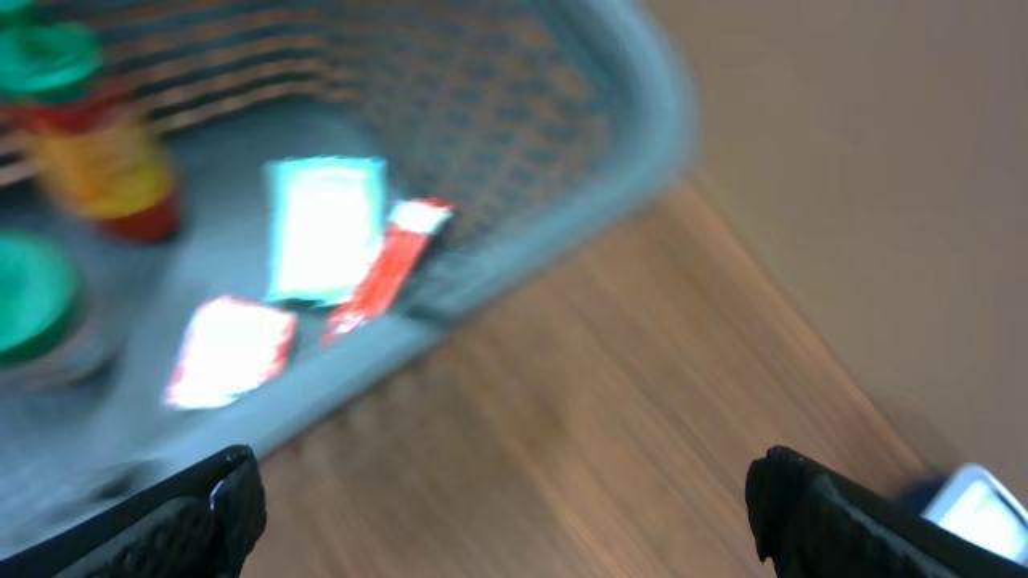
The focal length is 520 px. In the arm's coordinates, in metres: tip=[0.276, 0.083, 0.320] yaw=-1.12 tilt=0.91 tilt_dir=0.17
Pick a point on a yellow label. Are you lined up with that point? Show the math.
Yellow label: pixel (105, 170)
Going straight down, the gripper lands at: (358, 501)
Offset right in the image ~ -0.173 m
Offset up in the image ~ 0.170 m
Image right, in the arm's axes = (cos(yaw), sin(yaw)) = (cos(-1.12), sin(-1.12)) = (0.436, -0.900)
Image up, in the arm's axes = (-sin(yaw), cos(yaw)) = (0.900, 0.436)
Move = offset right * image right + offset up * image up = -0.173 * (0.436, -0.900) + 0.170 * (0.900, 0.436) = (0.078, 0.230) m
Goal = tip + move = (0.276, 0.083) + (0.078, 0.230) = (0.354, 0.313) m
Distance to move = sqrt(0.078**2 + 0.230**2) = 0.243 m
Lined up (within 0.02 m)? 0.243 >= 0.02, so no
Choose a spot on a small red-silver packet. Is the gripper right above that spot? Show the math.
Small red-silver packet: pixel (233, 355)
Going straight down, the gripper lands at: (358, 501)
Offset right in the image ~ -0.098 m
Offset up in the image ~ 0.090 m
Image right, in the arm's axes = (cos(yaw), sin(yaw)) = (cos(-1.12), sin(-1.12)) = (0.436, -0.900)
Image up, in the arm's axes = (-sin(yaw), cos(yaw)) = (0.900, 0.436)
Move = offset right * image right + offset up * image up = -0.098 * (0.436, -0.900) + 0.090 * (0.900, 0.436) = (0.038, 0.127) m
Goal = tip + move = (0.276, 0.083) + (0.038, 0.127) = (0.314, 0.210) m
Distance to move = sqrt(0.038**2 + 0.127**2) = 0.133 m
Lined up (within 0.02 m)? 0.133 >= 0.02, so no
